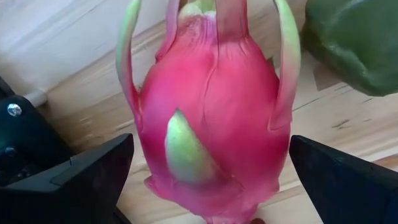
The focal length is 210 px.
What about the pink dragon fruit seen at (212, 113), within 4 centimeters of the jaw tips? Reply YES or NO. YES
